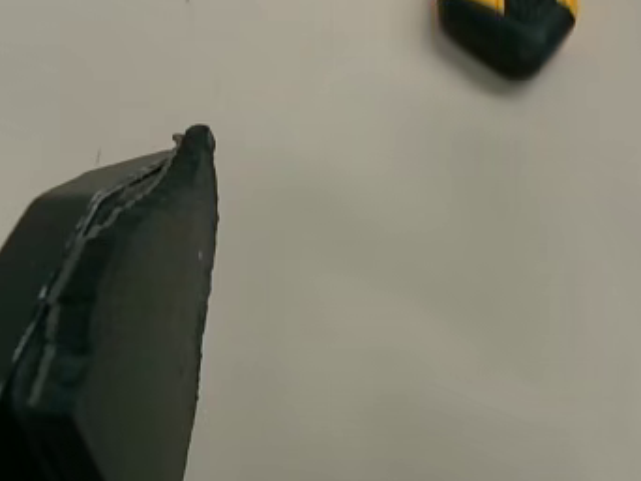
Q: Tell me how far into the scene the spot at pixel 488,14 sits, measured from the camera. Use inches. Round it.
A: 7 in
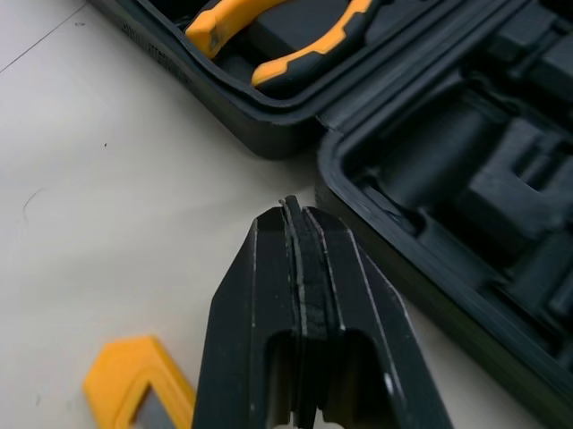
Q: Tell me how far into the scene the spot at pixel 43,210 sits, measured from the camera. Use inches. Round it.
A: 5 in
